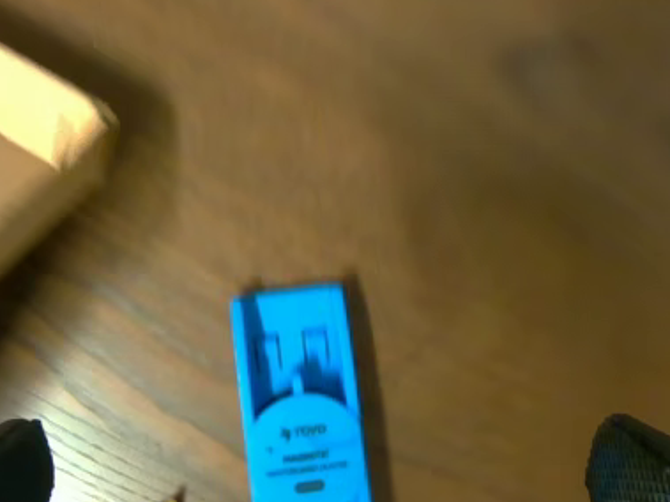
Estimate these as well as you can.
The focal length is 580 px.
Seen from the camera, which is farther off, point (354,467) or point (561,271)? point (561,271)
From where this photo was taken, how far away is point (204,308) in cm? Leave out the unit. 27.2
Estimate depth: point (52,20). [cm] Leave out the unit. 26.9
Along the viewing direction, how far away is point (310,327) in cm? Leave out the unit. 26.1
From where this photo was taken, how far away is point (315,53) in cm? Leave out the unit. 28.4
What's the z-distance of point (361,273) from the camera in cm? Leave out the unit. 28.1
